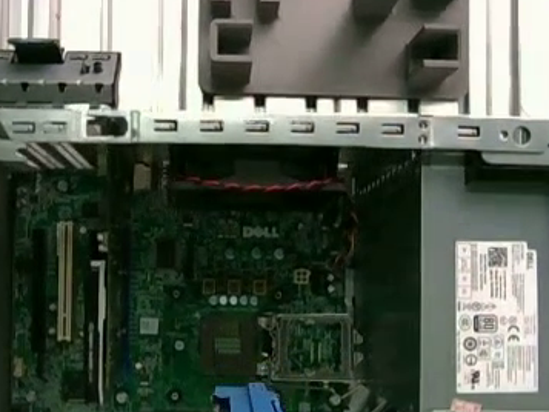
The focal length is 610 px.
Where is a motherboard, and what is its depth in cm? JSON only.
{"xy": [154, 299], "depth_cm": 44.6}
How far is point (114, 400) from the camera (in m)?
0.44
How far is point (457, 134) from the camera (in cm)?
29.5
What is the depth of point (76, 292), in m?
0.44
